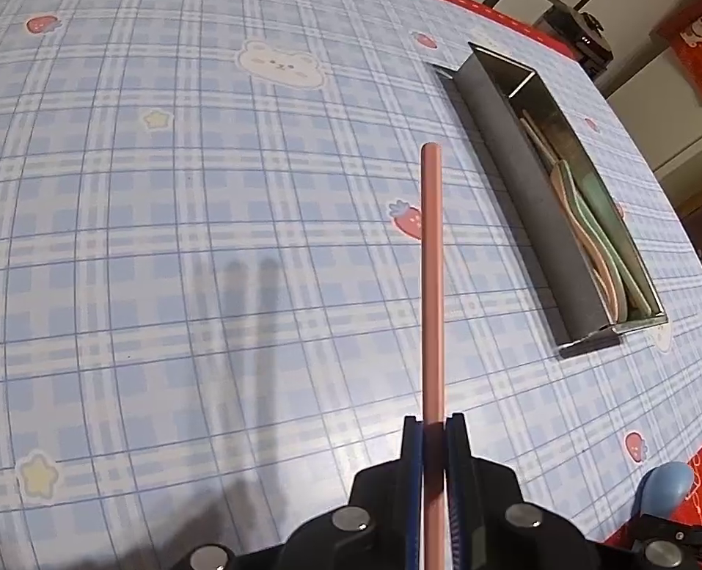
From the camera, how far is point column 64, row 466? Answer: ~5.5 inches.
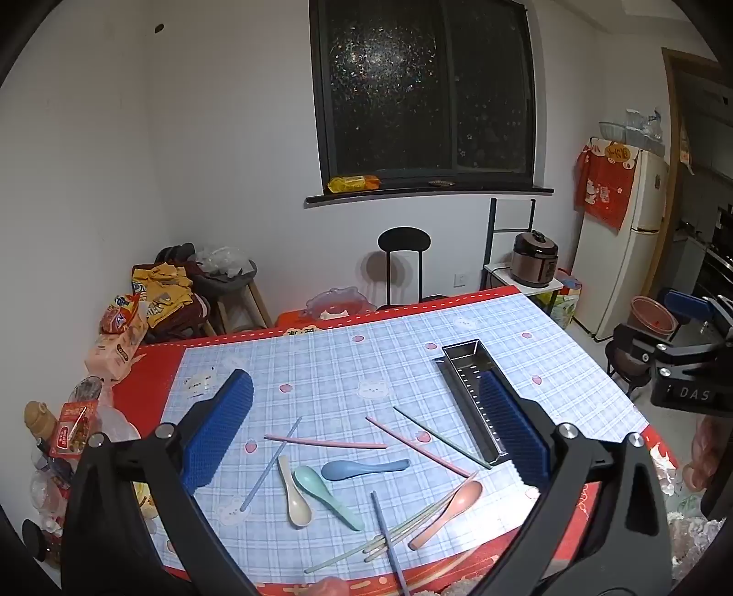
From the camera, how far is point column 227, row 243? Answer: ~50.9 inches.
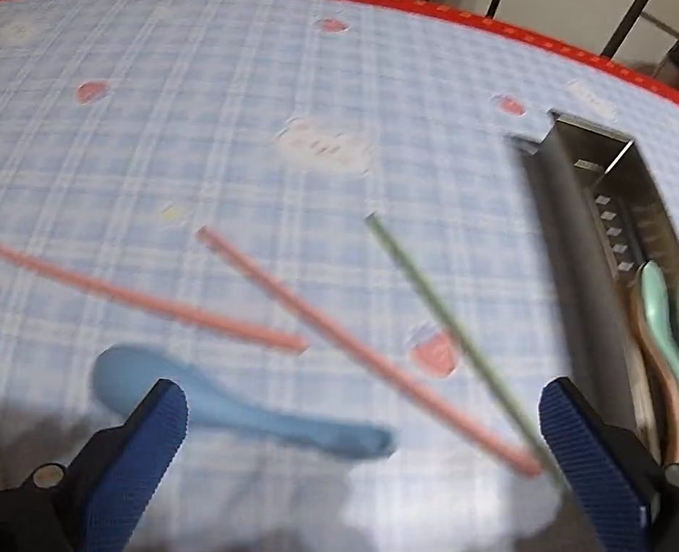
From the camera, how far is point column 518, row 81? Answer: ~15.1 inches.
